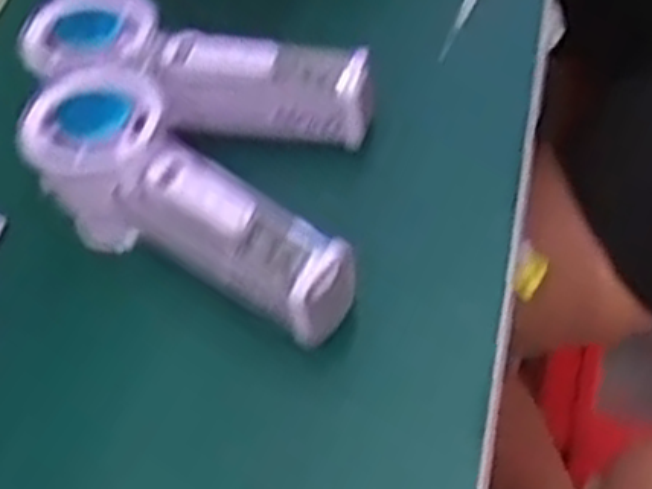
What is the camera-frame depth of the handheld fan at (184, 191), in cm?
46.4
